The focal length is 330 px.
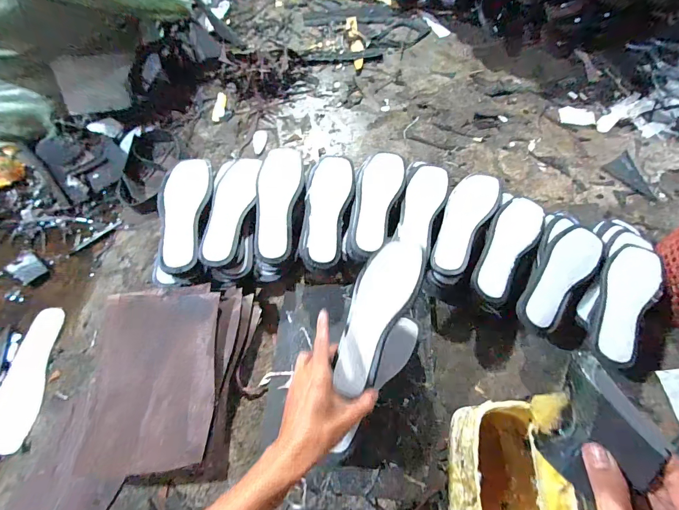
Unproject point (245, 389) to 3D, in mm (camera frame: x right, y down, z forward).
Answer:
(-158, 227, 558)

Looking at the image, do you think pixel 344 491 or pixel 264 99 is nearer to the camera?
pixel 344 491

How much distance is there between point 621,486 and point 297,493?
41.0 cm

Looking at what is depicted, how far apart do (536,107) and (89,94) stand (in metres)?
1.131

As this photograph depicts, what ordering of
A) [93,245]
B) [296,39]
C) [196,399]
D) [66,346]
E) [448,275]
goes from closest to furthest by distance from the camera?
[196,399] < [448,275] < [66,346] < [93,245] < [296,39]

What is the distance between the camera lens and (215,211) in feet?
1.977

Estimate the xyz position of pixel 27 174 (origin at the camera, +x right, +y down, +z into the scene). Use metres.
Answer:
(-0.747, -0.193, 0.793)

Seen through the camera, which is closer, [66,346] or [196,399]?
[196,399]

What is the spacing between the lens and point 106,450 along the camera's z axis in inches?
19.11

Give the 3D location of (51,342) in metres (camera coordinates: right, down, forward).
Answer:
(-0.554, 0.167, 0.637)

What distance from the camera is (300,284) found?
0.642 meters

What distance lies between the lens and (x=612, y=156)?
2.611ft

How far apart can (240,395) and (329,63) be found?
0.855 metres

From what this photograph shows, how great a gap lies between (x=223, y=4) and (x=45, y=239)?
2.812 feet

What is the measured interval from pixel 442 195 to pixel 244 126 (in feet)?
1.657

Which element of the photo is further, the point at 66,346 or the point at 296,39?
the point at 296,39

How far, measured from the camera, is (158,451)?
1.592 feet

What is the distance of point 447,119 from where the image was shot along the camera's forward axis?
849 millimetres

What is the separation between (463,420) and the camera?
0.464 metres

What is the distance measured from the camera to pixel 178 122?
83.7 cm

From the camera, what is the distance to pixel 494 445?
1.586 ft

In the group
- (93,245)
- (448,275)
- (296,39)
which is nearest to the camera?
(448,275)

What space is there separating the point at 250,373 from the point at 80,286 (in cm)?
42.3
